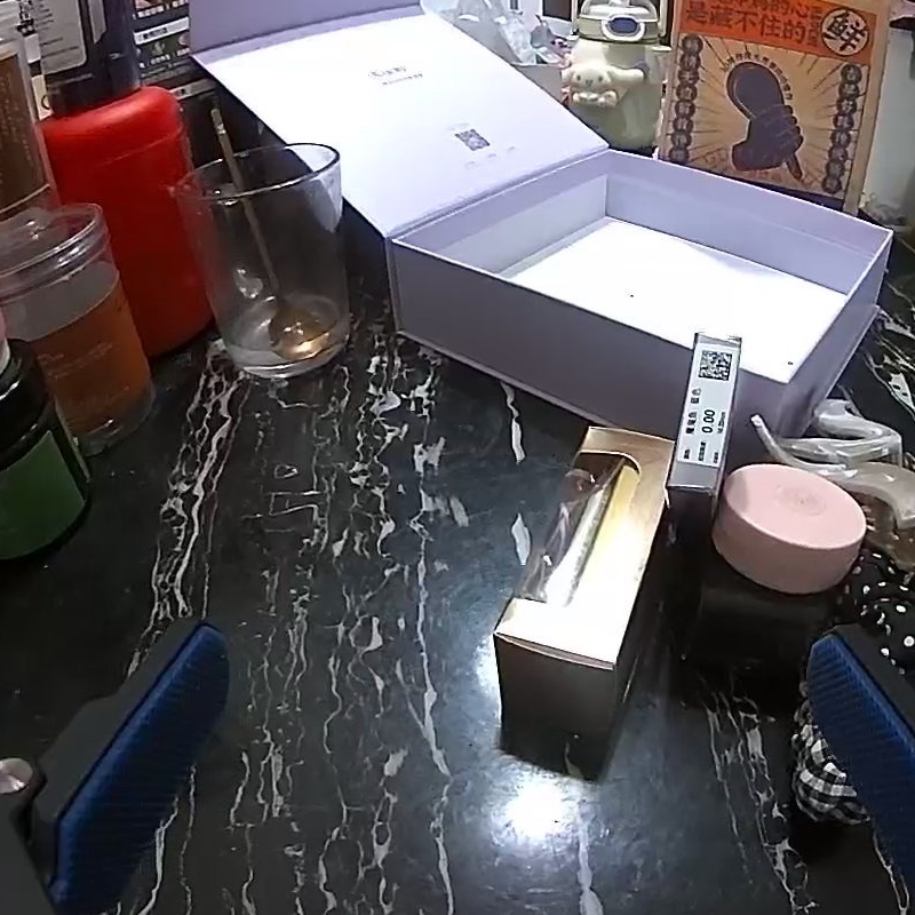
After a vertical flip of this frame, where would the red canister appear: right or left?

left

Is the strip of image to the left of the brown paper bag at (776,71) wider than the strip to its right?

yes

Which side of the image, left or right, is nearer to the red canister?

left

